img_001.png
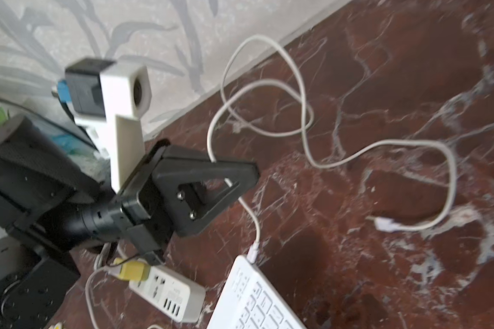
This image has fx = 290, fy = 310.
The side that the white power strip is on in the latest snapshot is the left.
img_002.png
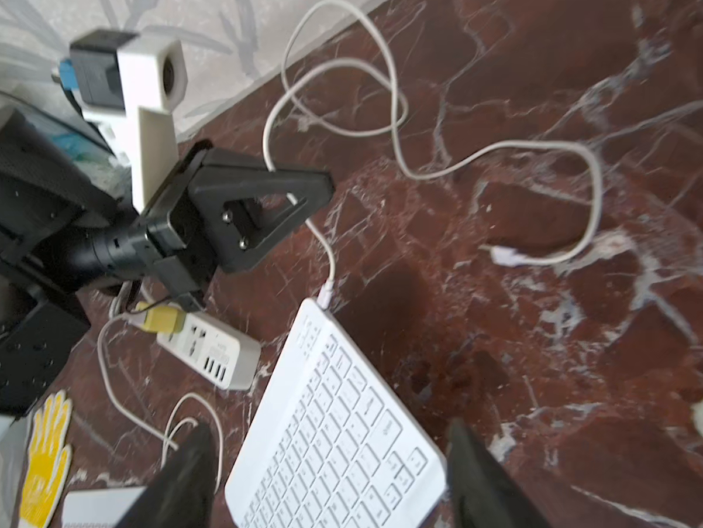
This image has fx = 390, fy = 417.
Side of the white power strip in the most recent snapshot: left.
